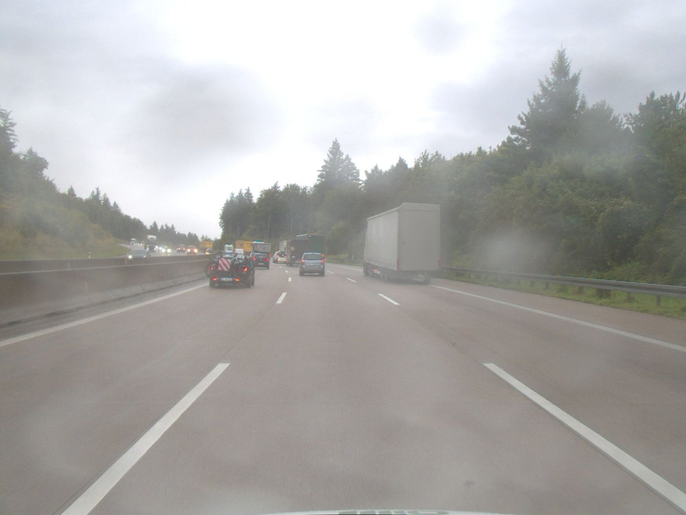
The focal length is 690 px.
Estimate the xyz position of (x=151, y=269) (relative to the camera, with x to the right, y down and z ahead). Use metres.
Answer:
(-7.61, 0.45, 27.70)

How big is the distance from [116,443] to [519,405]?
4014mm

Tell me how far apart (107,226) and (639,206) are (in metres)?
26.4

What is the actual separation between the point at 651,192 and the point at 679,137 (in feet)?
8.40

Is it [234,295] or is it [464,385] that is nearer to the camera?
[464,385]

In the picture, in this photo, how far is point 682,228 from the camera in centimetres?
2731

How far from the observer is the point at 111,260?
31443 millimetres

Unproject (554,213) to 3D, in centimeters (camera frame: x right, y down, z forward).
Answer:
(1313, -263, 4263)

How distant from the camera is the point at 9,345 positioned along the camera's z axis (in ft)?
39.2

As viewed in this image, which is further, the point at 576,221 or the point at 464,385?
the point at 576,221

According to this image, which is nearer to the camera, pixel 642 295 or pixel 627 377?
pixel 627 377

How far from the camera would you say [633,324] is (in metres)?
15.9

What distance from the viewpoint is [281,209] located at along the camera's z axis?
28775mm

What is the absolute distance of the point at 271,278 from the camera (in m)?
28.8

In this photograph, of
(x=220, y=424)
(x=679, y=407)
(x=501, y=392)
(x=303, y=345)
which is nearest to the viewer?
(x=220, y=424)

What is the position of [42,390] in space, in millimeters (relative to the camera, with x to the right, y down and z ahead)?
(-3466, 1464, 8076)

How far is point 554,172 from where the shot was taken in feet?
142

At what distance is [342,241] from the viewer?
3661 centimetres

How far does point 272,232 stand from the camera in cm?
2870

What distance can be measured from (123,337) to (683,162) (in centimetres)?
2661

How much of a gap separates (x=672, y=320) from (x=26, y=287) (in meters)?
15.1

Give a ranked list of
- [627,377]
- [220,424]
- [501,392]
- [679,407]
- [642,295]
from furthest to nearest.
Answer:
[642,295]
[627,377]
[501,392]
[679,407]
[220,424]

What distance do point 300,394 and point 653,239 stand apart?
25.7 m
